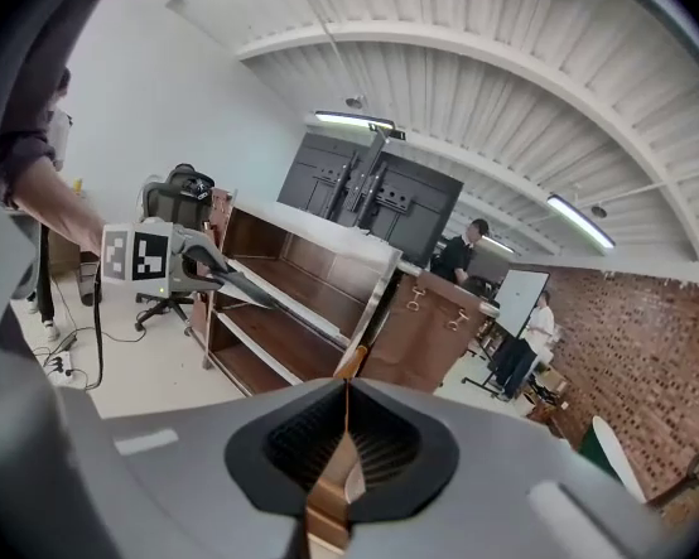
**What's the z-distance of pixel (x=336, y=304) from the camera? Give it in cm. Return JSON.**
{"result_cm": 82.7}

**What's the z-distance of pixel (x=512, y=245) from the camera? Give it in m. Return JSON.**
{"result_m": 3.883}

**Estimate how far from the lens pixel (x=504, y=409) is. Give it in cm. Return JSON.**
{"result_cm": 164.5}

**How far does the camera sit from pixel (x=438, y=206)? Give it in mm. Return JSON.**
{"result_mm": 1054}

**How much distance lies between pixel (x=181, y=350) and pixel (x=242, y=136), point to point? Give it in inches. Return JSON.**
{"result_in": 107.3}

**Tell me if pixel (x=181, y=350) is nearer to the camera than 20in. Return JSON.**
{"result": false}

